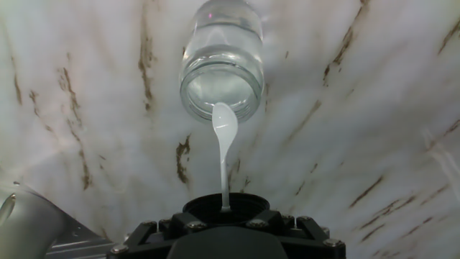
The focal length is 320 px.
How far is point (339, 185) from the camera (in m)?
0.478
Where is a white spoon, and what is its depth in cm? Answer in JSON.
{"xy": [224, 116], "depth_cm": 20.8}
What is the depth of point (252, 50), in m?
0.243
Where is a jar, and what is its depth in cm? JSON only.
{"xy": [221, 71], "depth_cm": 22.0}
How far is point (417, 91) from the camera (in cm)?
34.7
